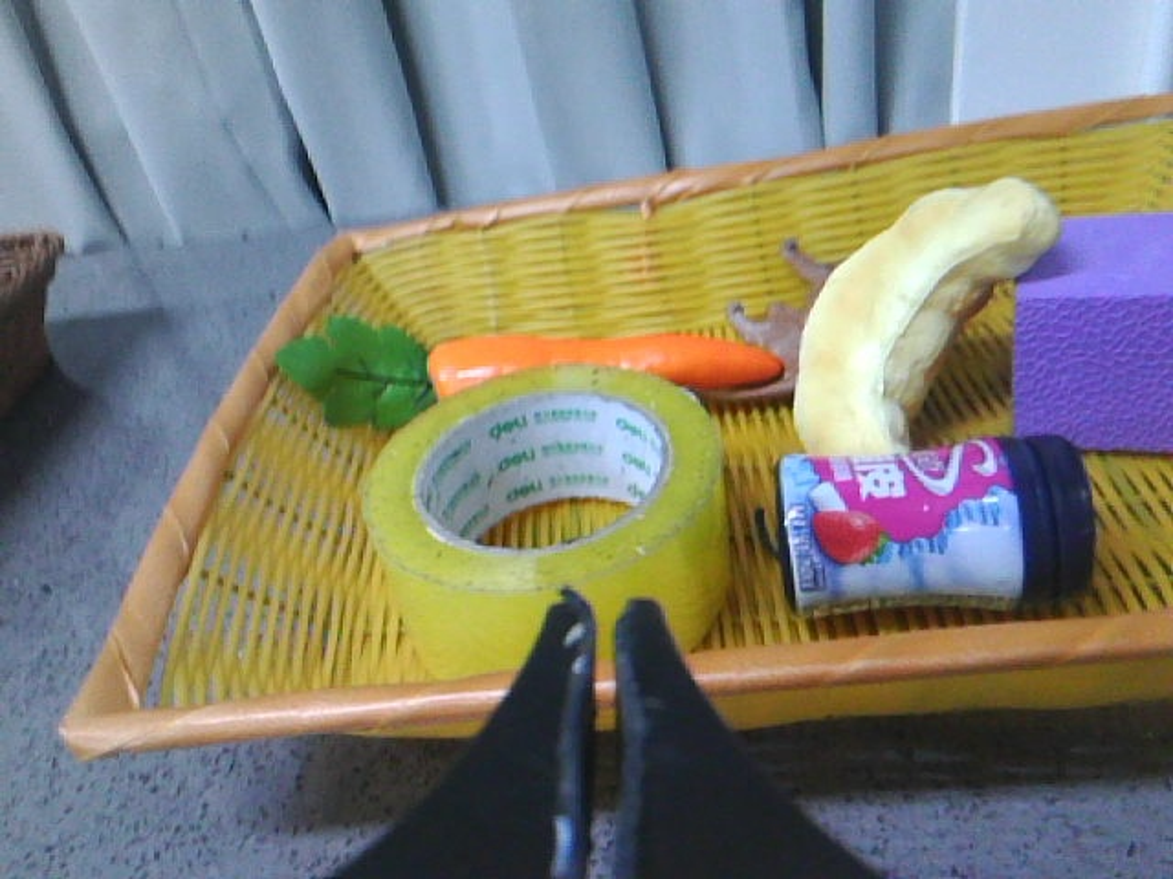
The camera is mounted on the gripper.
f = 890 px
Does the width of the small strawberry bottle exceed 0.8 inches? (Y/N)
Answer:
Y
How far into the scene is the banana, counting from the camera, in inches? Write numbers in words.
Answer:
twelve inches
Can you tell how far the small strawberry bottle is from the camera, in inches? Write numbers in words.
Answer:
nine inches
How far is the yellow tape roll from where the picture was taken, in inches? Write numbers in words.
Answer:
thirteen inches
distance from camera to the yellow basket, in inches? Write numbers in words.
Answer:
twelve inches
